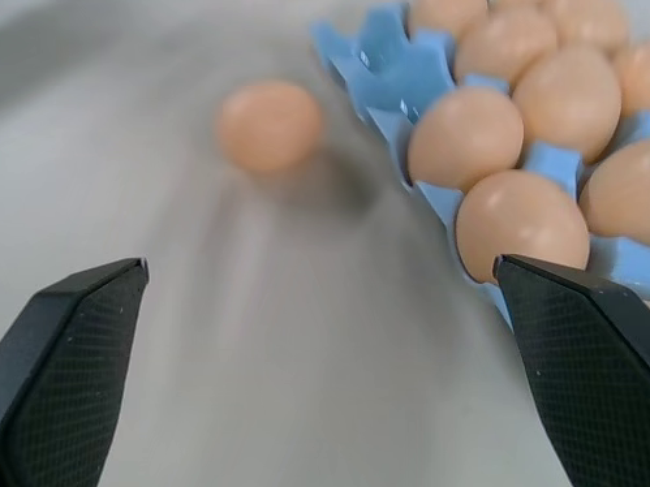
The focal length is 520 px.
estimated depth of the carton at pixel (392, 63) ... 10.5 in
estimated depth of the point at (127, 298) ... 3.6 in
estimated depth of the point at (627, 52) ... 8.7 in
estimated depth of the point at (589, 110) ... 7.9 in
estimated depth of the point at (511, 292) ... 4.0 in
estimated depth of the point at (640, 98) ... 8.5 in
